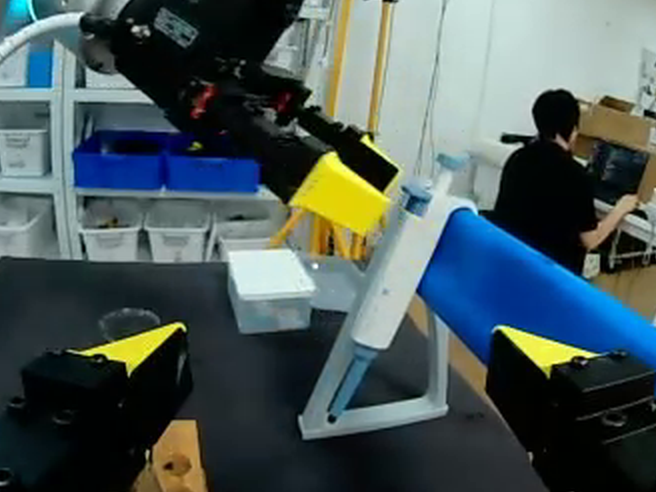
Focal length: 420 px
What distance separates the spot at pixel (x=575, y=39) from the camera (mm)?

approximately 2623 millimetres

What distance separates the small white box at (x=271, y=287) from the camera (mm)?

approximately 562 millimetres

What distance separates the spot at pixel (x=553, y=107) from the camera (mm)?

approximately 1422 millimetres

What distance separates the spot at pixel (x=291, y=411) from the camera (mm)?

approximately 440 millimetres

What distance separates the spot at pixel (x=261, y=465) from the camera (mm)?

approximately 367 millimetres

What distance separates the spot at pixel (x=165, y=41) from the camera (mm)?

approximately 197 millimetres

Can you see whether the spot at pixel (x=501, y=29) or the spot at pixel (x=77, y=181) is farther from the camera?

the spot at pixel (x=501, y=29)

